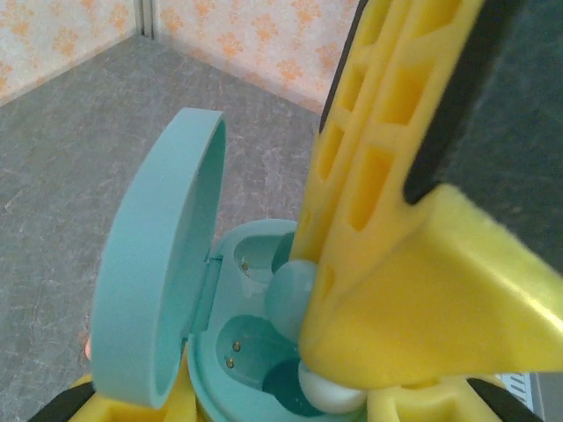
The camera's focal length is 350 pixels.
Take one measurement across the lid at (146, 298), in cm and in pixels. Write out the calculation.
Real size ≈ 5.3 cm
Opposite edges: (124, 401), (187, 109)
Apparent size = √((187 - 124)² + (401 - 109)²) = 299 px
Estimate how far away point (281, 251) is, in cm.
9.5
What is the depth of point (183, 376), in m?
0.06
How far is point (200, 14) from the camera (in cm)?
71.9
